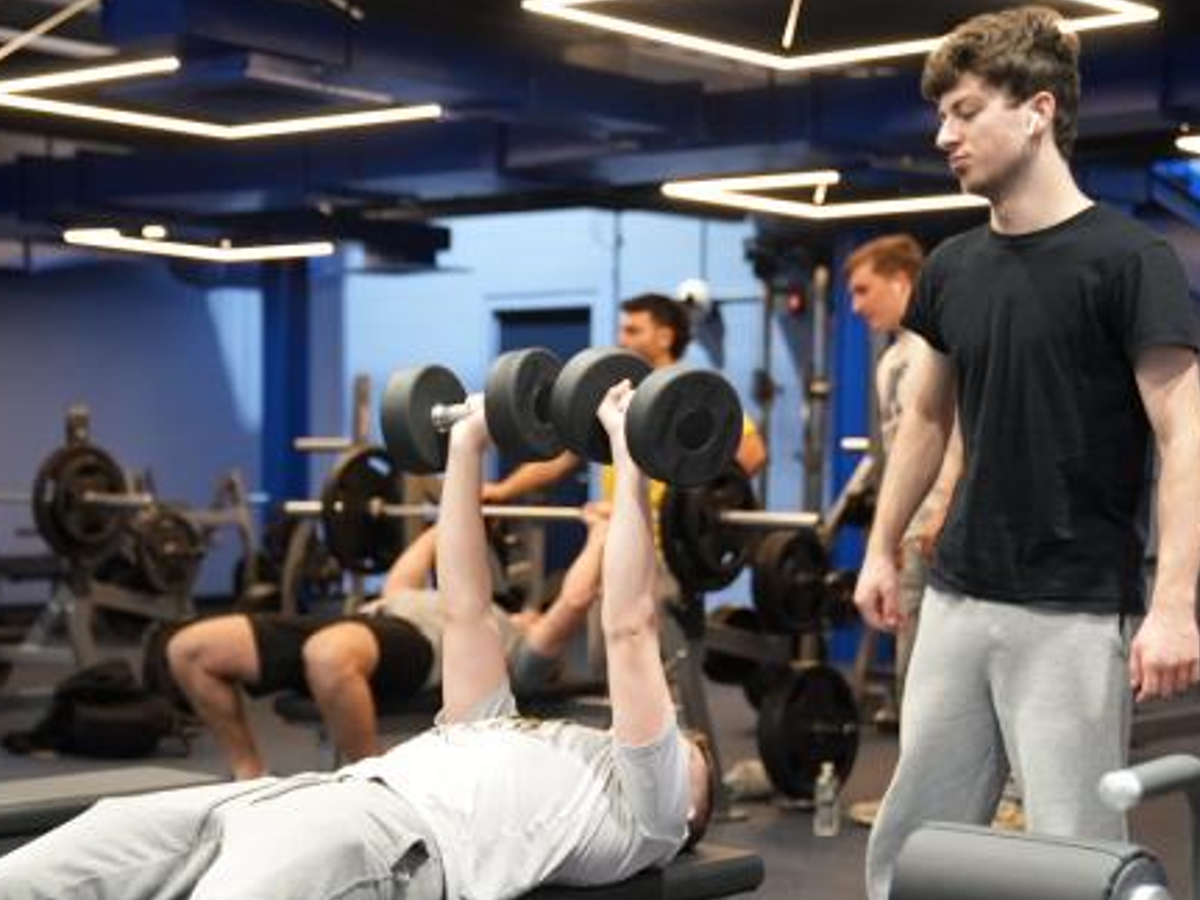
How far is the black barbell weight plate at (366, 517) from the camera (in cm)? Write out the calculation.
Endpoints: (360, 447), (364, 575)
Actual size ~ 38.9 cm
Apparent size = sqrt((364 - 360)**2 + (575 - 447)**2) = 128 px
Focal length ~ 2210 px
Depth = focal length * actual size / apparent size = 2210 * 38.9 / 128 = 671.6 cm
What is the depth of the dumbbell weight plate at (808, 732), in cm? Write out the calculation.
Endpoints: (807, 665), (807, 801)
Actual size ~ 36.2 cm
Apparent size = 801 - 665 = 136 px
Depth = focal length * actual size / apparent size = 2210 * 36.2 / 136 = 588.2 cm
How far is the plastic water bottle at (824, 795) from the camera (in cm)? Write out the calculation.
Endpoints: (826, 762), (826, 838)
Actual size ~ 19.1 cm
Apparent size = 838 - 762 = 76 px
Depth = focal length * actual size / apparent size = 2210 * 19.1 / 76 = 555.4 cm
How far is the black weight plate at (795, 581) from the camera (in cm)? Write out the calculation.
Endpoints: (790, 528), (790, 634)
Actual size ~ 29.3 cm
Apparent size = 634 - 528 = 106 px
Depth = focal length * actual size / apparent size = 2210 * 29.3 / 106 = 610.9 cm
